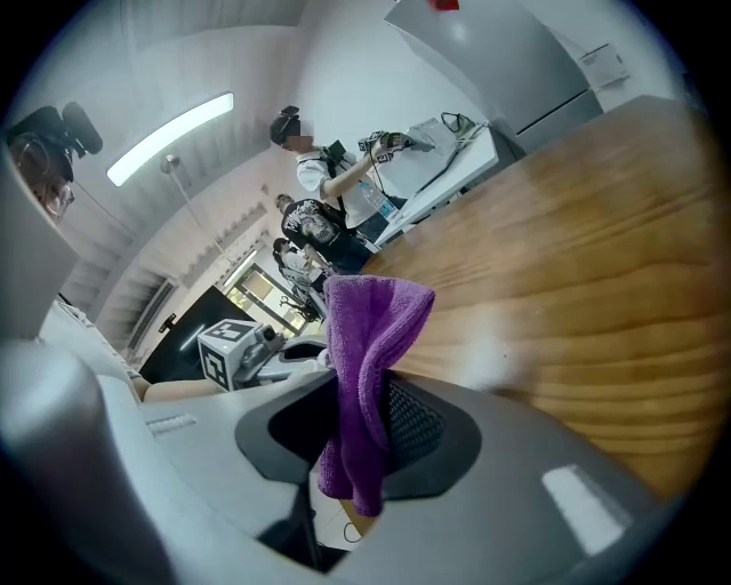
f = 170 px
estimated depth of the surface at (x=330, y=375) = 0.09 m
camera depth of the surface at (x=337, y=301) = 0.10 m
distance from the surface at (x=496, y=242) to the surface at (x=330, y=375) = 0.25 m
